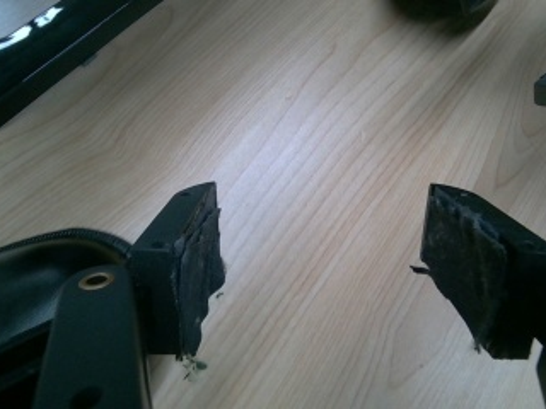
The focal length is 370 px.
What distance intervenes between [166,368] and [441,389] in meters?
0.123

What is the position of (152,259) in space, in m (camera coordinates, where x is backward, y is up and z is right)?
(-0.072, -0.011, -0.023)

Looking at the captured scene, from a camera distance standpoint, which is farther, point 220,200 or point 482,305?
point 220,200

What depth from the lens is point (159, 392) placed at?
0.154 m

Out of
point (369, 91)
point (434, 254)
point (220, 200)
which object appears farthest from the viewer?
point (369, 91)

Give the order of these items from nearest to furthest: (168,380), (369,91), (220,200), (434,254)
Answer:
(434,254)
(168,380)
(220,200)
(369,91)

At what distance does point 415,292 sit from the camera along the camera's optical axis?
0.181 meters

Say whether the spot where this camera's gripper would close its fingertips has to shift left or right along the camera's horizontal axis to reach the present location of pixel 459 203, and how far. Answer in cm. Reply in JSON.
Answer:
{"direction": "right", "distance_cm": 3.1}

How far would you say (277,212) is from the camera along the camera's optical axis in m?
0.188

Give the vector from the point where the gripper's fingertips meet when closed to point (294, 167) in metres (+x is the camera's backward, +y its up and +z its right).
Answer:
(-0.087, 0.022, -0.002)

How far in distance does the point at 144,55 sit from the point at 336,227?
146 millimetres

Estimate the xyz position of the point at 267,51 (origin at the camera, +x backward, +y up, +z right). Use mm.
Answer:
(-224, 93, -3)

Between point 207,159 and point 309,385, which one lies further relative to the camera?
point 207,159

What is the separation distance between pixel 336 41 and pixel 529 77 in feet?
0.439

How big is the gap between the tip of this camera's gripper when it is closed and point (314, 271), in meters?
0.075

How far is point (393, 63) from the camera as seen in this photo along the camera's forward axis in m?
0.232

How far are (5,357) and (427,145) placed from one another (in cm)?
21.0

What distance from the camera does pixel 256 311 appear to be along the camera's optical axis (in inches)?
6.69

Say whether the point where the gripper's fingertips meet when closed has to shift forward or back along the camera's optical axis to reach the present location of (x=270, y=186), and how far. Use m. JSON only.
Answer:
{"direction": "forward", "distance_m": 0.082}

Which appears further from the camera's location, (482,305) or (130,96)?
(130,96)

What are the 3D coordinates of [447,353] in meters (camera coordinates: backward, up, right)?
(-0.172, -0.071, 0.083)

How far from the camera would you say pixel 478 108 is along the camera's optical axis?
0.746 ft

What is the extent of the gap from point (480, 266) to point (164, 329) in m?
0.068

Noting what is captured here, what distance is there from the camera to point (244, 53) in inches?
8.73

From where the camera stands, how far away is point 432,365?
6.68 inches

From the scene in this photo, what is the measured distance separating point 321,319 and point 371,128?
0.111 m

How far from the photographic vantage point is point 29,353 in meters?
0.065
